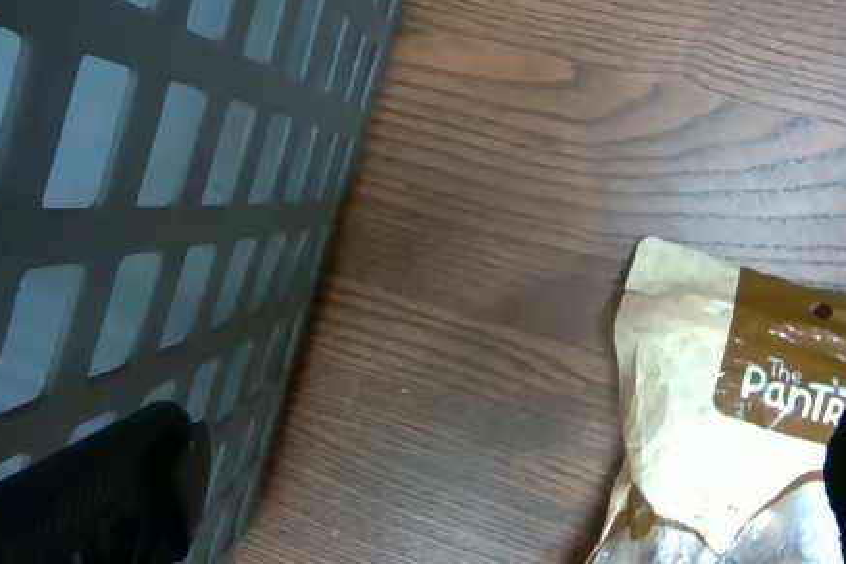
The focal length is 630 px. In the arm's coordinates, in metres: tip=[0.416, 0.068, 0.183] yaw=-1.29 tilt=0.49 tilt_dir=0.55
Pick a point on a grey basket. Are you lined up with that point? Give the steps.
Grey basket: pixel (141, 16)
Going straight down, the gripper lands at: (552, 303)
Offset right in the picture ≈ -0.067 m
Offset up in the picture ≈ 0.070 m
Picture right, in the arm's axes = (cos(yaw), sin(yaw)) = (cos(-1.29), sin(-1.29)) = (0.277, -0.961)
Picture up, in the arm's axes = (-sin(yaw), cos(yaw)) = (0.961, 0.277)
Move = offset right × picture right + offset up × picture up = -0.067 × (0.277, -0.961) + 0.070 × (0.961, 0.277) = (0.049, 0.084) m
New position = tip + move = (0.416, 0.068) + (0.049, 0.084) = (0.465, 0.152) m
Length of the move = √(0.049² + 0.084²) = 0.097 m
Lined up (within 0.02 m)? 0.097 ≥ 0.02, so no
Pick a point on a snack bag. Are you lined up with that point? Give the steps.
Snack bag: pixel (752, 351)
Going straight down, the gripper lands at: (552, 303)
Offset right in the picture ≈ 0.078 m
Offset up in the picture ≈ -0.013 m
Picture right, in the arm's axes = (cos(yaw), sin(yaw)) = (cos(-1.29), sin(-1.29)) = (0.277, -0.961)
Picture up, in the arm's axes = (-sin(yaw), cos(yaw)) = (0.961, 0.277)
Move = offset right × picture right + offset up × picture up = 0.078 × (0.277, -0.961) + (-0.013) × (0.961, 0.277) = (0.009, -0.079) m
New position = tip + move = (0.416, 0.068) + (0.009, -0.079) = (0.425, -0.011) m
Length of the move = √(0.009² + (-0.079)²) = 0.080 m
Lined up (within 0.02 m)? 0.080 ≥ 0.02, so no
